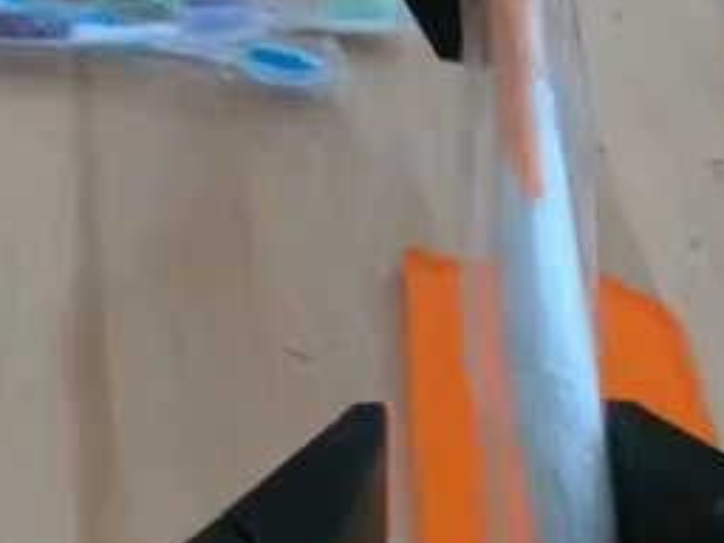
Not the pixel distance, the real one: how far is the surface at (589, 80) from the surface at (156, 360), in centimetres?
21.4
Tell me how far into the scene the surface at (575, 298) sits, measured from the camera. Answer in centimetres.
9.8
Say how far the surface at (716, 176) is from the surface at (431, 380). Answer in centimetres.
16.1
